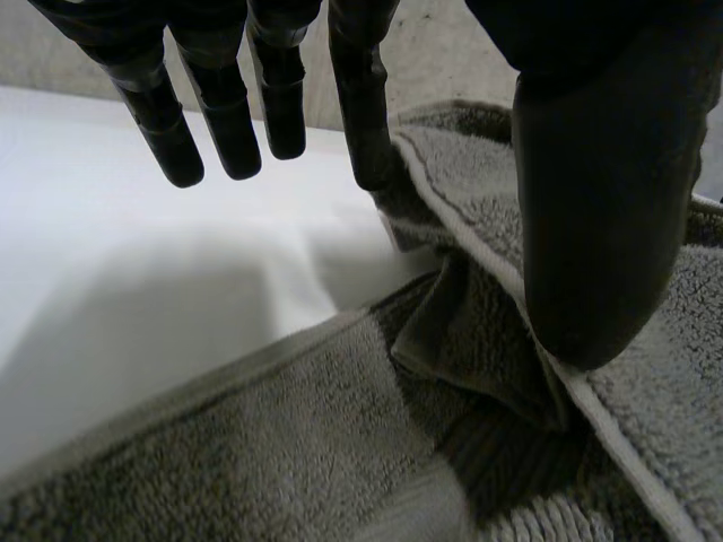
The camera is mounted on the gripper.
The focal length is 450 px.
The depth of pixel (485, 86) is 66.6 cm.
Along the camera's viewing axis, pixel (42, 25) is 49.2 cm out.
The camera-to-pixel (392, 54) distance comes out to 60.8 cm.
